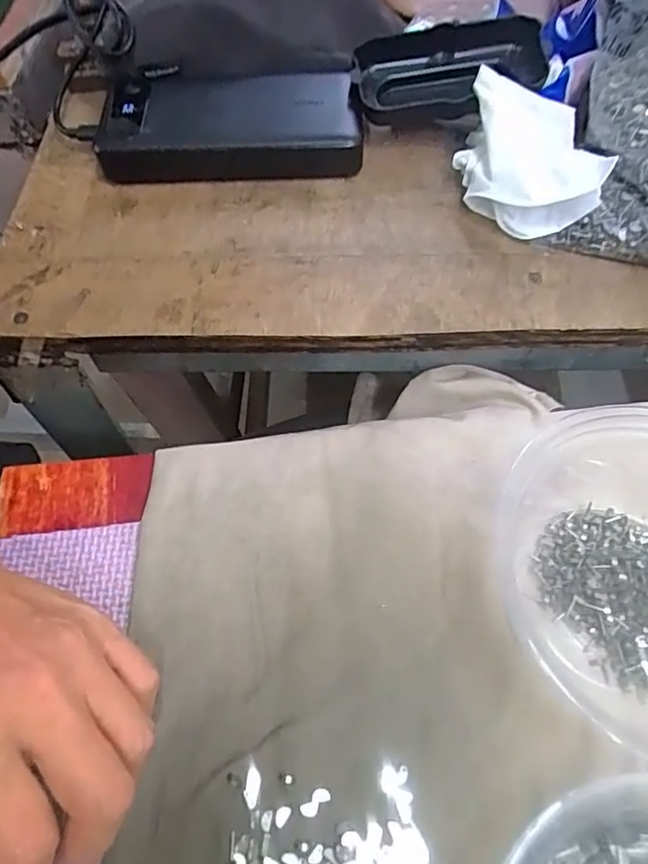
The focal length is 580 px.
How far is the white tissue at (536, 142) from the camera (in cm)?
31.3
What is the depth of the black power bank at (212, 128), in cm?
35.1
